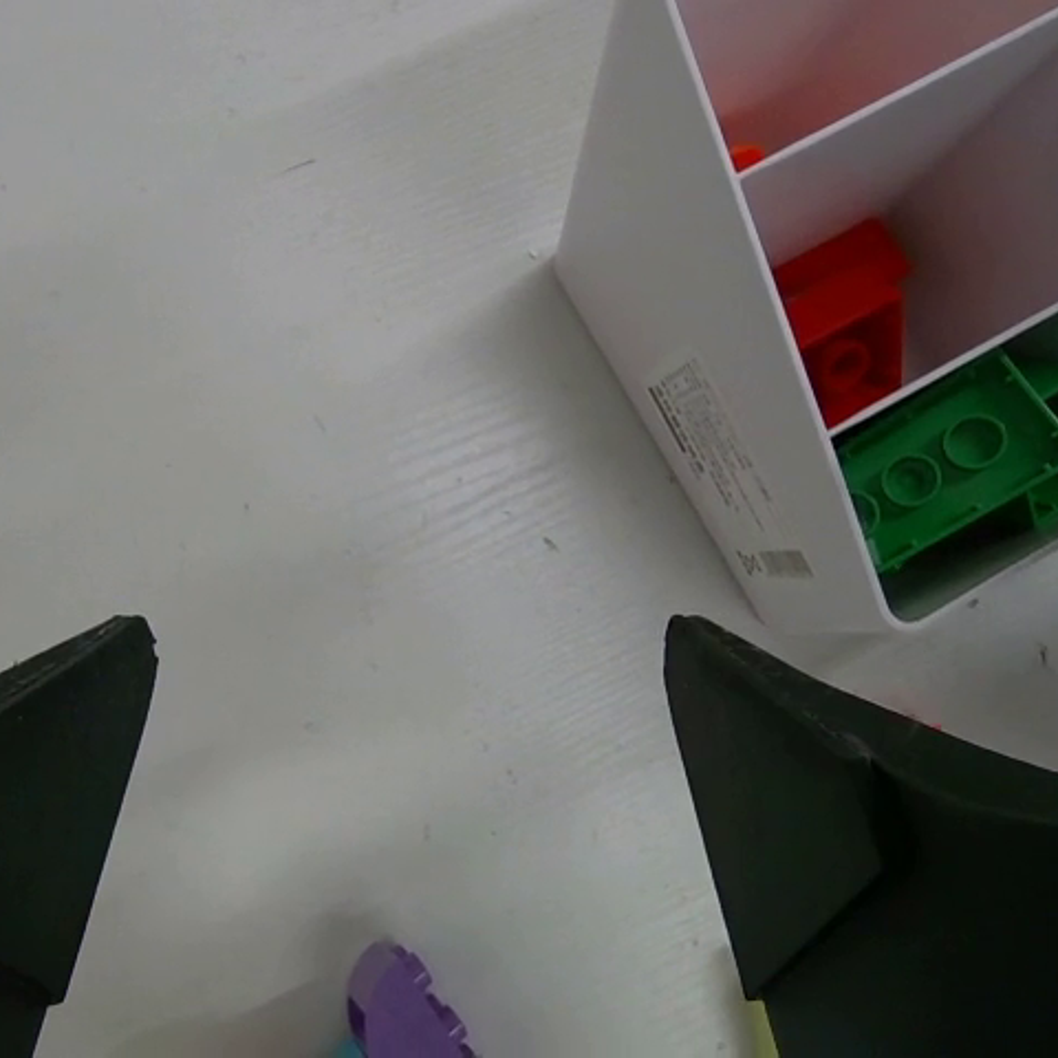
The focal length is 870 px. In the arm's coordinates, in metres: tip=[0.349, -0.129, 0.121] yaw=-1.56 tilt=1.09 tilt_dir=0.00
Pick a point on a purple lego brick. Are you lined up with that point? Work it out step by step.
Purple lego brick: at (397, 1019)
Going straight down, the gripper lands at: (414, 670)
Gap right in the image ~ -0.004 m
Gap up in the image ~ -0.088 m
Image right, in the arm's axes = (cos(yaw), sin(yaw)) = (cos(-1.56), sin(-1.56)) = (0.011, -1.000)
Image up, in the arm's axes = (-sin(yaw), cos(yaw)) = (1.000, 0.011)
Move = gap right * image right + gap up * image up = -0.004 * (0.011, -1.000) + (-0.088) * (1.000, 0.011) = (-0.088, 0.003) m
Goal = tip + move = (0.349, -0.129) + (-0.088, 0.003) = (0.261, -0.126) m
Distance to move = sqrt((-0.088)**2 + 0.003**2) = 0.088 m
Lined up (within 0.02 m)? 0.088 >= 0.02, so no
